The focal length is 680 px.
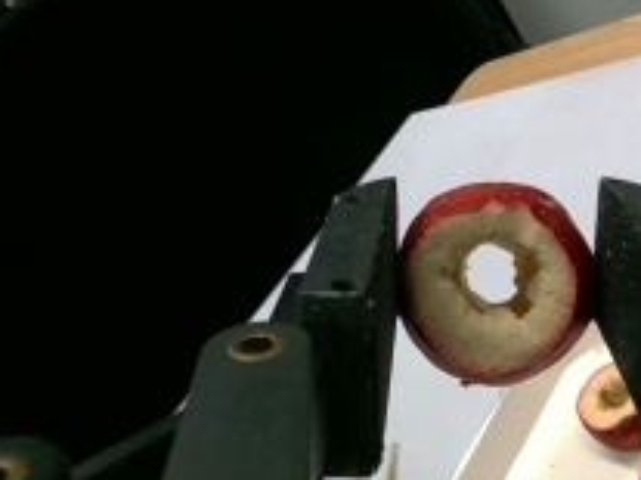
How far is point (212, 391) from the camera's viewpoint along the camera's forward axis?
2.52 inches

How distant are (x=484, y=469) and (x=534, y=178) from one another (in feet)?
0.66

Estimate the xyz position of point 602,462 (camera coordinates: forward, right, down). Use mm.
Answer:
(230, 100, 79)

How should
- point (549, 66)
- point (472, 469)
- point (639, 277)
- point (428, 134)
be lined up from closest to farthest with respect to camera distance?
point (639, 277), point (472, 469), point (549, 66), point (428, 134)

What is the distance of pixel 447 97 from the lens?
5.341ft

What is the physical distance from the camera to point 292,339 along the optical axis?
70 mm

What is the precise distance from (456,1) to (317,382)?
159.2 centimetres

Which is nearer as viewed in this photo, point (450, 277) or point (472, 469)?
point (450, 277)

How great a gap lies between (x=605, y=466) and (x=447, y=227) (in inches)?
7.30

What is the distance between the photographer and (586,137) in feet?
1.27

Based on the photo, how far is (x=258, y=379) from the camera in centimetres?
6.5

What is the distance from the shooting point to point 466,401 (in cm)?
31.1

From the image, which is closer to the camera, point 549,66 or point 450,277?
point 450,277

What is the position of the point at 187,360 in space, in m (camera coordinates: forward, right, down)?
(1.342, -0.238, 0.223)

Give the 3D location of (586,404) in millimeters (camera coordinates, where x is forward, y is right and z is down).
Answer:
(229, 94, 58)

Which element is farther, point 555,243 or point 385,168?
point 385,168

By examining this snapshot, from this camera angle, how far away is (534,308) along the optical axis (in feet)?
0.27

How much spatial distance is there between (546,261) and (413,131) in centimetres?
54.6

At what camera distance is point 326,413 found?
0.07 m

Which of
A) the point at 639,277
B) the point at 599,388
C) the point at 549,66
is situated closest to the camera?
the point at 639,277

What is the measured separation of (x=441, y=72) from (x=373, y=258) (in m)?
1.62

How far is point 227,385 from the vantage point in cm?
6.5

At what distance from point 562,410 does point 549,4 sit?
5.500 feet
